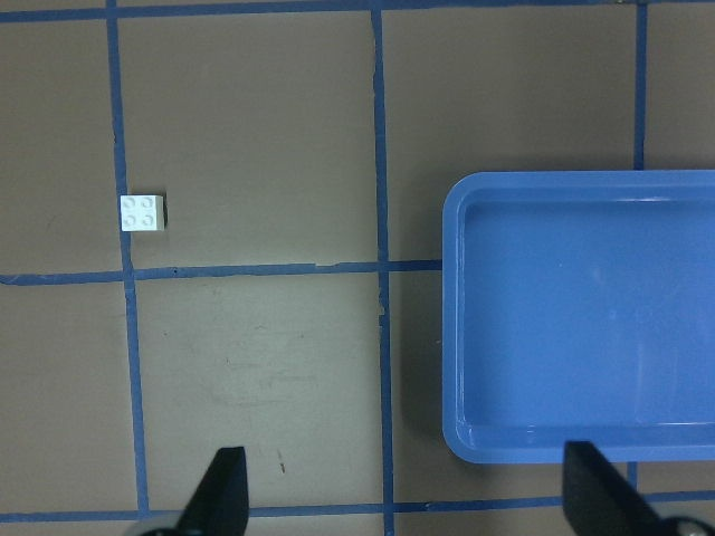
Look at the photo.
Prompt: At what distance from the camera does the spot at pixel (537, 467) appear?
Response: 50.7 cm

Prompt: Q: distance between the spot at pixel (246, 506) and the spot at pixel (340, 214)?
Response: 36.1 cm

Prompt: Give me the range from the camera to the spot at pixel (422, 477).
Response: 50.9 cm

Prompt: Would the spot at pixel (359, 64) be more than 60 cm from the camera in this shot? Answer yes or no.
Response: No

